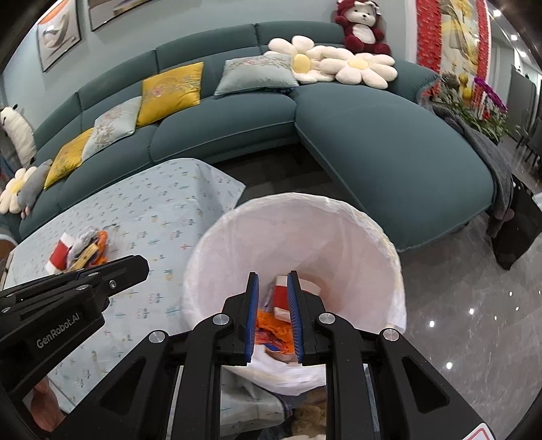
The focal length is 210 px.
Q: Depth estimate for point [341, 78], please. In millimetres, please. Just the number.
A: 935
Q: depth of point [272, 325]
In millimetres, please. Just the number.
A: 361
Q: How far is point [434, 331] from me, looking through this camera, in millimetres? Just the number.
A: 503
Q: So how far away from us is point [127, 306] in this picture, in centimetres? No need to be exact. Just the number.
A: 23
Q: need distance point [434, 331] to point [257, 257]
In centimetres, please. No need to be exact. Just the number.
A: 68
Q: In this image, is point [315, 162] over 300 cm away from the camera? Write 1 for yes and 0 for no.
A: 0
